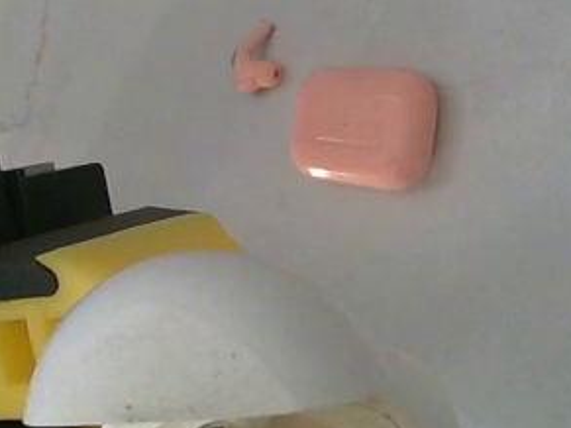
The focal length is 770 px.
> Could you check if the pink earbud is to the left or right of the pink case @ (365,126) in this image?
Left.
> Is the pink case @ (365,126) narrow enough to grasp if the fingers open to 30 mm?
No.
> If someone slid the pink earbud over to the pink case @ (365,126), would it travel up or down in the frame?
Down.
